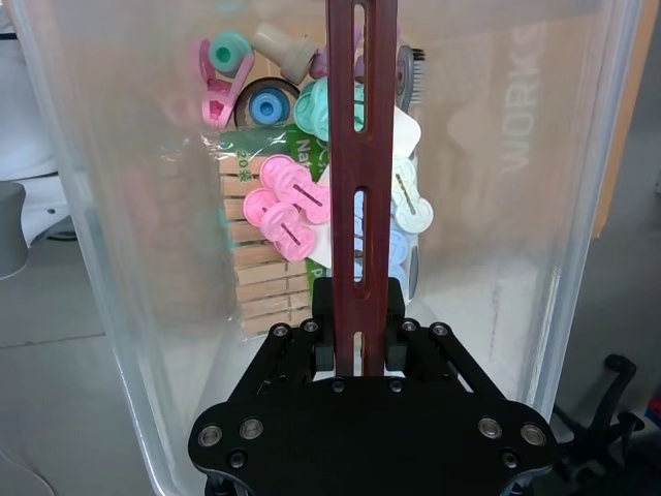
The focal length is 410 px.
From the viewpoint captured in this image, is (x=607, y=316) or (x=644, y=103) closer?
(x=644, y=103)

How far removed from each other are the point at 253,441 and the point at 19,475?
1.582 metres

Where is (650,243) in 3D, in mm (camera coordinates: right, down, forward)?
(1044, -17, 1303)

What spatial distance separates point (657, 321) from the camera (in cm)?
146.9

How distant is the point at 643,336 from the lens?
1.491 metres

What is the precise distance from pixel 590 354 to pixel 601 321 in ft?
0.486

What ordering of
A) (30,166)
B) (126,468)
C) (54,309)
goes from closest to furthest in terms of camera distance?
(30,166) → (54,309) → (126,468)

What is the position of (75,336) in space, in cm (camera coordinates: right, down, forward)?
(-66.5, 23.1, 105.7)

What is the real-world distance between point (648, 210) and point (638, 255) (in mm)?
162

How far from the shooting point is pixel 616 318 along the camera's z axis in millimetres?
1427

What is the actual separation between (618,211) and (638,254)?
207 mm

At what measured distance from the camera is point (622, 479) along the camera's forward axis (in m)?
1.146

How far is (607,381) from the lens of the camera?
156.7 cm

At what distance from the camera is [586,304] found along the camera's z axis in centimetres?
137.1

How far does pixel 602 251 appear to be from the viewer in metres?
1.286

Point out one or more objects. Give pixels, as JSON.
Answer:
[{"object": "slotted bar", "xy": [362, 155]}, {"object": "pegs", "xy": [284, 212]}]

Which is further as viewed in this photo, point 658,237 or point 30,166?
point 658,237

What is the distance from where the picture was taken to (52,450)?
121.3 centimetres
